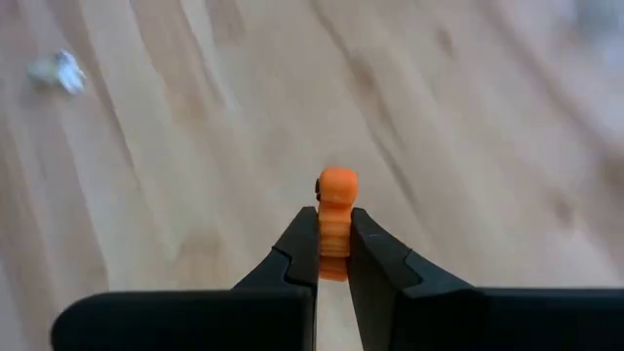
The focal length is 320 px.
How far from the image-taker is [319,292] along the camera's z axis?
0.697ft

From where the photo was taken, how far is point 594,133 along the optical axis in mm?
212

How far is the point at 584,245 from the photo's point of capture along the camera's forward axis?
7.80 inches

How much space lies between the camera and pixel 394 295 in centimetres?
6.2

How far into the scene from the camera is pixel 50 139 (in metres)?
0.264

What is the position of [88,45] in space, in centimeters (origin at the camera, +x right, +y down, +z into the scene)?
(-19.7, -11.5, 28.0)

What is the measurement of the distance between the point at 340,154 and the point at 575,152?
0.157 m

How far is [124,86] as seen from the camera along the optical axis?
0.266 metres

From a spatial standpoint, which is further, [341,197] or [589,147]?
[589,147]

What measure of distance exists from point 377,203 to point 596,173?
0.143 metres

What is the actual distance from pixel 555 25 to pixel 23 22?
45.3 cm

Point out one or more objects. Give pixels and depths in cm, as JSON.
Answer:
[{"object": "pale trinket", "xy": [58, 68], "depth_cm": 26.7}]

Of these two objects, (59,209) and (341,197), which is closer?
(341,197)

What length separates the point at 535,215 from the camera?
0.674 ft

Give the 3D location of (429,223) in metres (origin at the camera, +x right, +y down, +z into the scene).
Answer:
(0.080, 0.033, 0.213)

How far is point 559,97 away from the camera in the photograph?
0.219 m

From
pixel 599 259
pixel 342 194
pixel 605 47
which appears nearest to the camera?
pixel 342 194

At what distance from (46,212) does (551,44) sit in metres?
0.406
